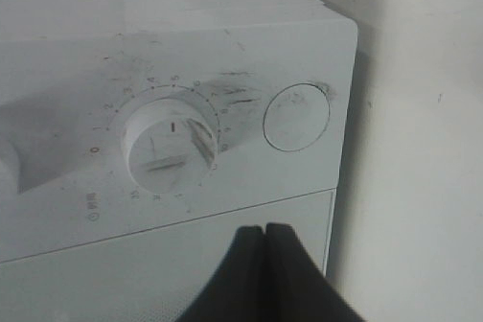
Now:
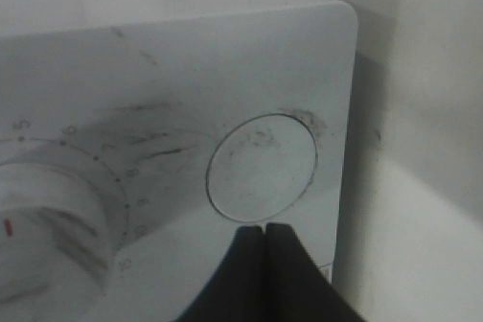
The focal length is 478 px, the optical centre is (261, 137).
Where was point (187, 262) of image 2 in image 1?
[248, 171]
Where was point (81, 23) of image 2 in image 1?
[208, 26]
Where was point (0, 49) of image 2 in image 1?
[171, 37]
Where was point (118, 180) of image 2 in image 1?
[217, 114]
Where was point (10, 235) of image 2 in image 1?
[173, 131]
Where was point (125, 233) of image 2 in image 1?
[216, 147]
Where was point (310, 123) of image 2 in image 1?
[326, 91]
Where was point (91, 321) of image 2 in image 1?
[191, 201]
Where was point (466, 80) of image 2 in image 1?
[418, 67]
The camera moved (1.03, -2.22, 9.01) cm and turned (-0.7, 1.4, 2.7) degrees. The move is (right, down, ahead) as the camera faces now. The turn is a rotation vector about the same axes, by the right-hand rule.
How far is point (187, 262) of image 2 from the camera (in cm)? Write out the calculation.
In image 1: (248, 171)
Lens distortion: small
Without the rotation = (248, 171) rotated by (0.7, -1.4, -2.7) degrees = (238, 166)
Shift in y = 166 - 262 = -96 px
Pixels from centre = 166 - 137 = 29 px
Depth = (focal length * move down - pixels from centre * move ahead) / shift = (478 * (-2.22) - 29 * 9.01) / (-96) = (-1061.16 - 261.29) / (-96) = -1322.45 / (-96) = 13.8 cm
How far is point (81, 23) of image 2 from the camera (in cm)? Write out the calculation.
In image 1: (208, 26)
Lens distortion: small
Without the rotation = (208, 26) rotated by (0.7, -1.4, -2.7) degrees = (191, 22)
Shift in x = 191 - 81 = 110 px
Pixels from centre = 191 - 261 = -70 px
Depth = (focal length * move right - pixels from centre * move ahead) / shift = (478 * 1.03 - (-70) * 9.01) / 110 = (492.34 - (-630.7)) / 110 = 1123.04 / 110 = 10.2 cm
